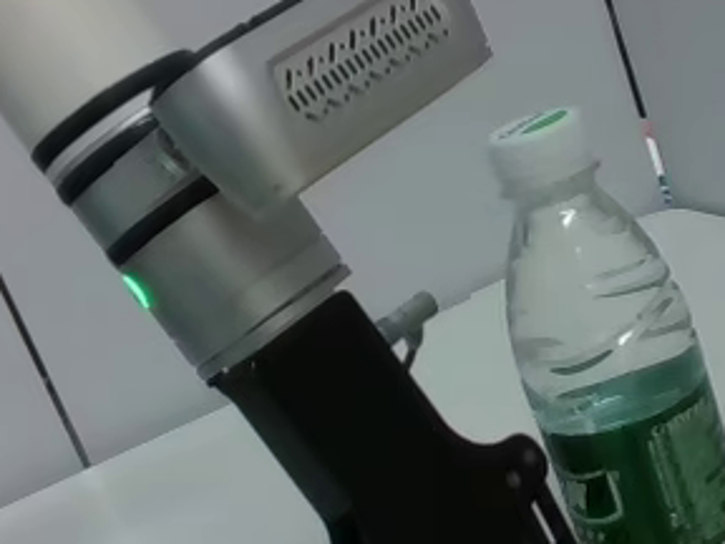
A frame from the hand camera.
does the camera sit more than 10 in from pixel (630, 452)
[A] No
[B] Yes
[B] Yes
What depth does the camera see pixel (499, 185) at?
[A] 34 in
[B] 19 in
[B] 19 in
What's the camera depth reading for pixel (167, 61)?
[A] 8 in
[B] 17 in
[B] 17 in
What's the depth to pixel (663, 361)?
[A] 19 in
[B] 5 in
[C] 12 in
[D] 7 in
[A] 19 in
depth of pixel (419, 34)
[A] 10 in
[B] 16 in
[B] 16 in
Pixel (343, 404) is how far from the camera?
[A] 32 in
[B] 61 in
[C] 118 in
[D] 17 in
[D] 17 in
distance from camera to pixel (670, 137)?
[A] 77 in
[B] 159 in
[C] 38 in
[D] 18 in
[C] 38 in
